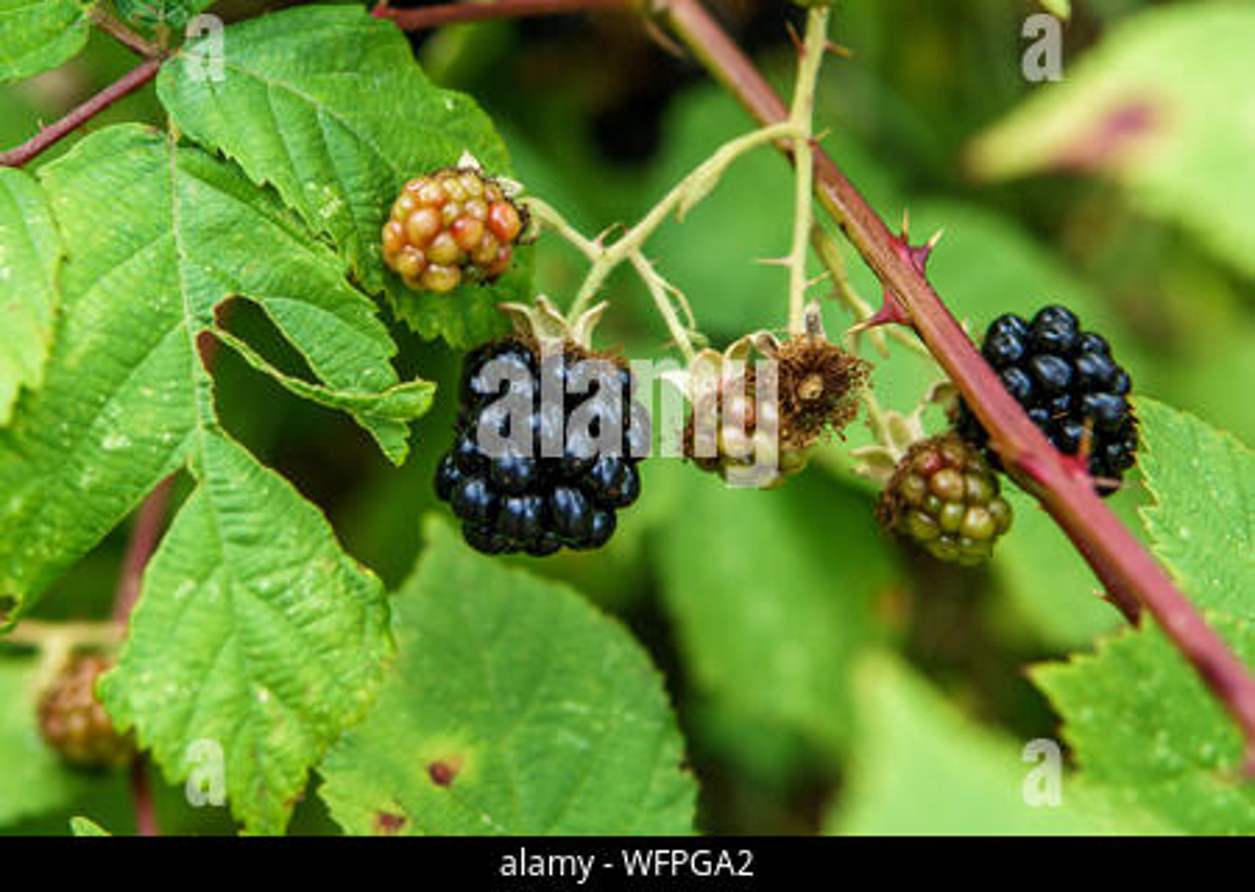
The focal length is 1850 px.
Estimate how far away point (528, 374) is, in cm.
18.2
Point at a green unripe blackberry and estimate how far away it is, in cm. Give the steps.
Location: (946, 500)
Endpoints: (902, 458), (991, 547)
Size in pixels = √((991 - 902)² + (547 - 458)²) = 126 px
Physical size ≈ 1.2 cm
Distance from the camera = focal length · physical size / size in pixels = 1850 · 1.2 / 126 = 17.6 cm
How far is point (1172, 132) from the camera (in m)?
0.240
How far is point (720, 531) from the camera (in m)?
0.275
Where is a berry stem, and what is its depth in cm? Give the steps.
Location: (804, 160)
Endpoints: (793, 333), (812, 9)
Size in pixels = √((812 - 793)² + (333 - 9)²) = 325 px
Physical size ≈ 3.4 cm
Distance from the camera = focal length · physical size / size in pixels = 1850 · 3.4 / 325 = 19.4 cm
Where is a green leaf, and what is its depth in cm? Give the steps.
Location: (249, 636)
Endpoints: (246, 826), (252, 458)
Size in pixels = √((252 - 246)² + (826 - 458)²) = 368 px
Physical size ≈ 3.5 cm
Distance from the camera = focal length · physical size / size in pixels = 1850 · 3.5 / 368 = 17.6 cm
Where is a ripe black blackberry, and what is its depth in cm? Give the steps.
Location: (542, 450)
Endpoints: (506, 553), (578, 347)
Size in pixels = √((578 - 506)² + (553 - 347)²) = 218 px
Physical size ≈ 2.1 cm
Distance from the camera = focal length · physical size / size in pixels = 1850 · 2.1 / 218 = 17.8 cm
